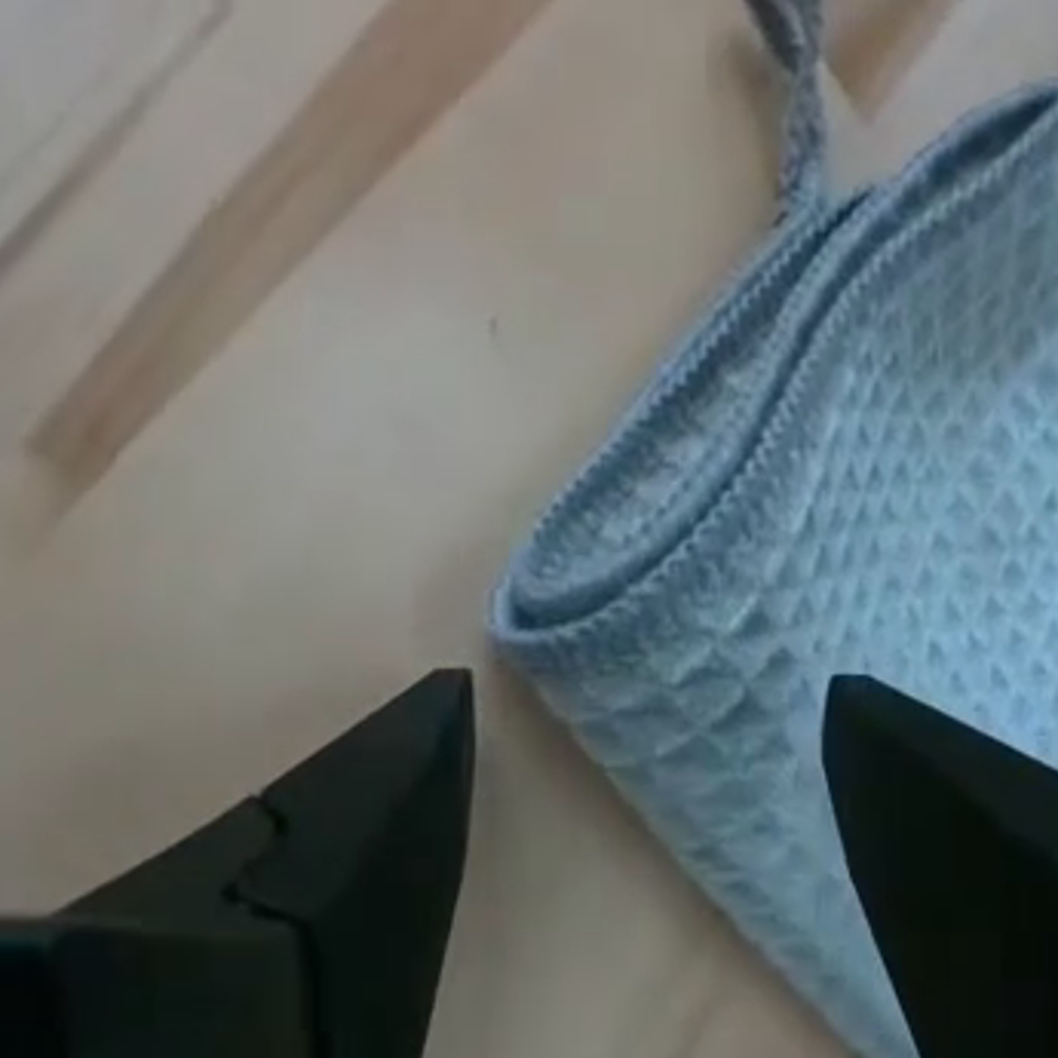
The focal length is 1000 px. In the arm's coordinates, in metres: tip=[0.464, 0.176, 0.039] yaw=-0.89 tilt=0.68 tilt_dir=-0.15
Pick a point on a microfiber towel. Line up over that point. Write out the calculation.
Microfiber towel: pixel (854, 504)
Spot straight below the gripper: (584, 724)
Offset right in the picture ≈ 0.042 m
Offset up in the picture ≈ 0.030 m
Picture right, in the arm's axes = (cos(yaw), sin(yaw)) = (cos(-0.89), sin(-0.89)) = (0.629, -0.777)
Picture up, in the arm's axes = (-sin(yaw), cos(yaw)) = (0.777, 0.629)
Move = offset right × picture right + offset up × picture up = 0.042 × (0.629, -0.777) + 0.030 × (0.777, 0.629) = (0.050, -0.014) m
New position = tip + move = (0.464, 0.176) + (0.050, -0.014) = (0.514, 0.162) m
Distance to move = √(0.050² + (-0.014)²) = 0.052 m
Lined up before the move (within 0.02 m)? 0.052 ≥ 0.02, so no
